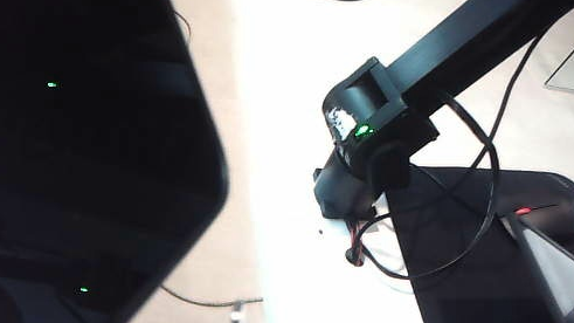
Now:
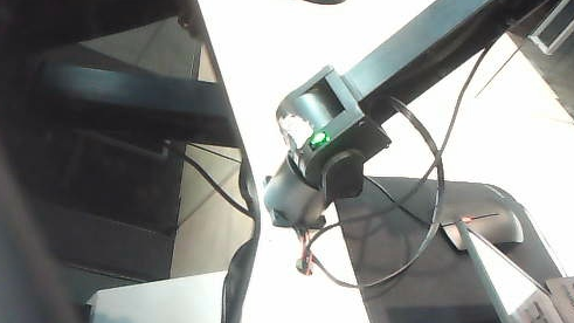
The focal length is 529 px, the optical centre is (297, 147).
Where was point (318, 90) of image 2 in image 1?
[363, 83]
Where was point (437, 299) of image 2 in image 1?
[492, 291]
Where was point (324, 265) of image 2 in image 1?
[374, 255]
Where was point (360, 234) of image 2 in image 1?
[412, 225]
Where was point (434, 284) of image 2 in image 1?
[489, 276]
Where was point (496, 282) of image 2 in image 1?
[548, 275]
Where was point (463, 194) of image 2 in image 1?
[521, 184]
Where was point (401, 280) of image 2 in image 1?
[454, 271]
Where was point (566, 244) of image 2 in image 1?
out of view
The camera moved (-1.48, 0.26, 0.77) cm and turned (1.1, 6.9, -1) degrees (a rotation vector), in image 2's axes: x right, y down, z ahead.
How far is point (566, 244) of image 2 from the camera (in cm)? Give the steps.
In image 1: out of view, so can't triangulate
Depth ≈ 69.0 cm
